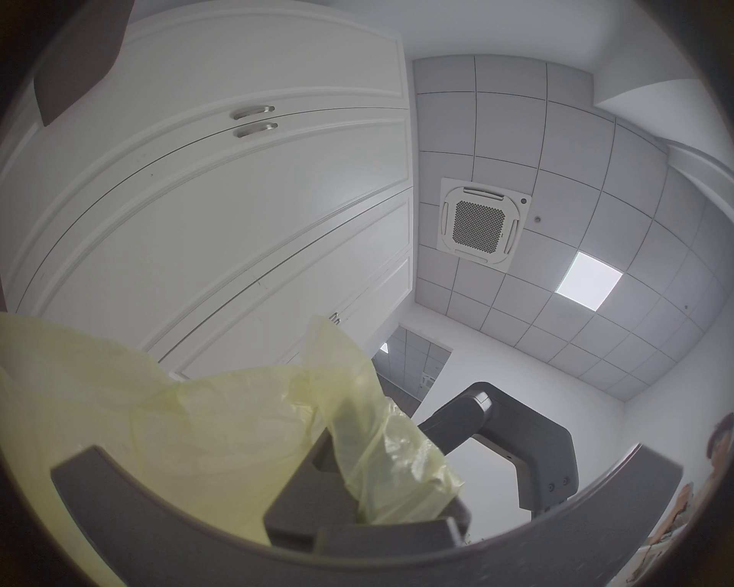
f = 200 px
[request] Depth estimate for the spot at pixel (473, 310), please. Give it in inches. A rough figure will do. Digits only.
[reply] 98
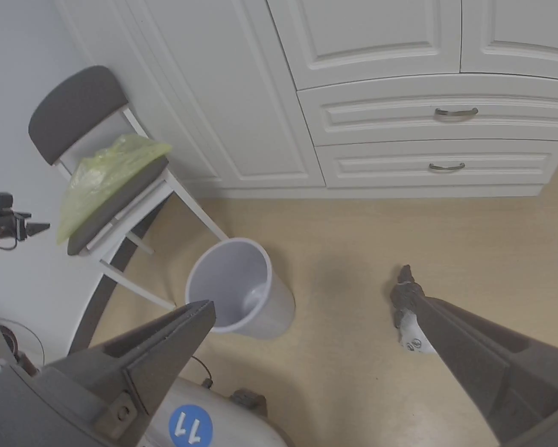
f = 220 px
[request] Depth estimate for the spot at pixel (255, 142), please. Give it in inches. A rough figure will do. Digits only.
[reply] 27
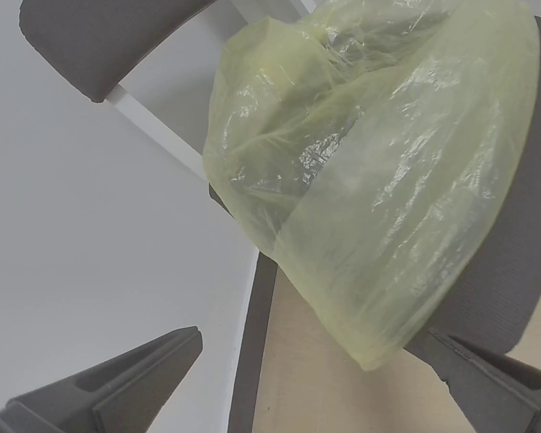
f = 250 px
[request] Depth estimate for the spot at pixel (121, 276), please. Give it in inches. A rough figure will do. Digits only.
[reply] 17
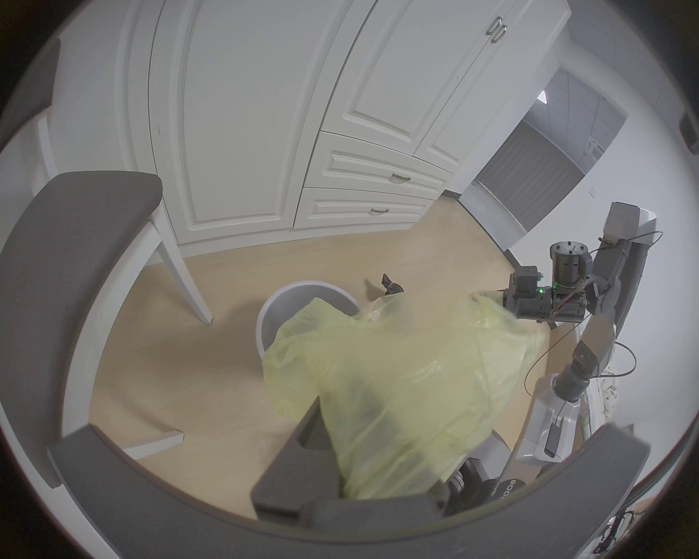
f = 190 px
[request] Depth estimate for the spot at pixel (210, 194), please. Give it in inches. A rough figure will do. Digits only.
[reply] 16
